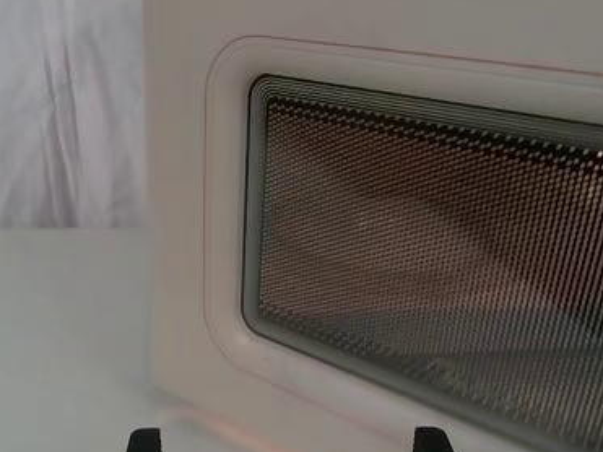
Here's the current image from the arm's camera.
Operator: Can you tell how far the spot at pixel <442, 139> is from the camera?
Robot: Somewhere near 255 millimeters.
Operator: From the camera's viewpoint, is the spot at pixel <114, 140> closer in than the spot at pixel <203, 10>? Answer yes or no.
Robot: no
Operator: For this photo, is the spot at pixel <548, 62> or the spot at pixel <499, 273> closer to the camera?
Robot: That's the spot at pixel <548, 62>.
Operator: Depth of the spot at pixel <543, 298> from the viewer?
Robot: The depth is 252 millimeters.
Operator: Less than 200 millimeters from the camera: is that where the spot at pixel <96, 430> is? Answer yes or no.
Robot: no
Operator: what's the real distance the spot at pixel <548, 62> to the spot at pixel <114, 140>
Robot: I get 518 millimeters.
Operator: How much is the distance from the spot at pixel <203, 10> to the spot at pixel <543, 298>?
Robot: About 185 millimeters apart.
